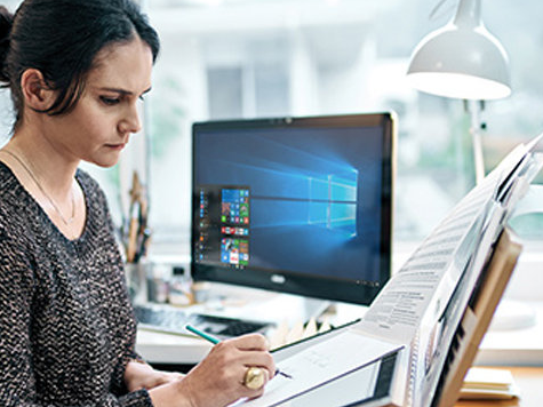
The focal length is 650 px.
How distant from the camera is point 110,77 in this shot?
1.01 m

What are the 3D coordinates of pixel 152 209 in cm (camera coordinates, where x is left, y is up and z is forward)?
(40, -2, 215)

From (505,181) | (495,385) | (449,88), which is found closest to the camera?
(505,181)

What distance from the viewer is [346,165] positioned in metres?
1.45

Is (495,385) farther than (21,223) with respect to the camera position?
Yes

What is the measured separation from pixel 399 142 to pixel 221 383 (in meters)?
1.37

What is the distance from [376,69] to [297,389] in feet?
4.77

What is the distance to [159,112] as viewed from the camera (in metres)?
2.13

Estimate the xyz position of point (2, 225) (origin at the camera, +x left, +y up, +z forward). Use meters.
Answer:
(0.38, -0.03, 0.90)

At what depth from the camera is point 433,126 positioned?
2053 millimetres

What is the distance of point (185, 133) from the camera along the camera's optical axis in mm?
2145

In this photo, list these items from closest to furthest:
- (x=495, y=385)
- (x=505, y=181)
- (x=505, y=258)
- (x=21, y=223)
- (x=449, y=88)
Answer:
1. (x=505, y=258)
2. (x=505, y=181)
3. (x=21, y=223)
4. (x=495, y=385)
5. (x=449, y=88)

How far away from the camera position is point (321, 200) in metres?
1.49

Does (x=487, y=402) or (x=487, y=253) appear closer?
(x=487, y=253)

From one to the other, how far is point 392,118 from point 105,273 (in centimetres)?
67

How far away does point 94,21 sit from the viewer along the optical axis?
0.98 metres

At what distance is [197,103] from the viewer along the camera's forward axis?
2143 mm

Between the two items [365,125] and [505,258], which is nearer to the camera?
[505,258]

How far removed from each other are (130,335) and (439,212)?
1169 mm

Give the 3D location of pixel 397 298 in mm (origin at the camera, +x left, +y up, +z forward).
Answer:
(-167, -127, 886)

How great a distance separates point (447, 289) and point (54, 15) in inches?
27.2

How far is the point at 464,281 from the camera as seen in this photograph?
28.1 inches

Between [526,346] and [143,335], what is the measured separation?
0.86 metres
